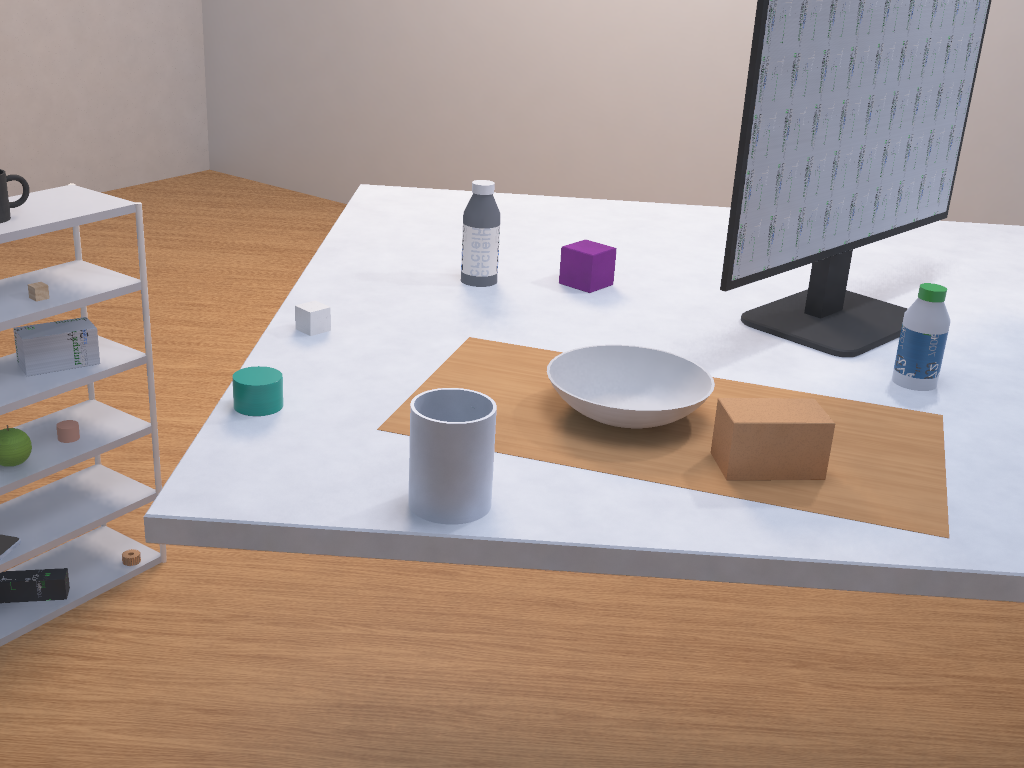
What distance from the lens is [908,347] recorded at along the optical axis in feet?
4.468

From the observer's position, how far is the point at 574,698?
2.041m

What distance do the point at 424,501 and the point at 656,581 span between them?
4.718 feet

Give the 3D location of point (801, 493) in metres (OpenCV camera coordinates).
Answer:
(0.273, 0.103, 1.123)

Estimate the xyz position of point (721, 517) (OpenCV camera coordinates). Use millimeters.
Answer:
(189, 120, 1074)

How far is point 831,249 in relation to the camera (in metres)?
1.496

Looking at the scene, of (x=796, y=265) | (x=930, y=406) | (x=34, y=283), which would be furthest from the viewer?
(x=34, y=283)

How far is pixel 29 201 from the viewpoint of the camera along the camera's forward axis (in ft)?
6.729

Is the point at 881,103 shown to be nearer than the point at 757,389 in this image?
No

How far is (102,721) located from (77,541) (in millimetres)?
559

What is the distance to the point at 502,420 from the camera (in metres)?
1.236

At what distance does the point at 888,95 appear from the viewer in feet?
4.834

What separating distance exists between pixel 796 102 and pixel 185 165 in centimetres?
426.7

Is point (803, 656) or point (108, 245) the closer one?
point (803, 656)

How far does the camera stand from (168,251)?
13.734 feet

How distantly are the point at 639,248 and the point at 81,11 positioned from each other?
3.499 metres

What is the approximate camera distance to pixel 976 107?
3394 millimetres
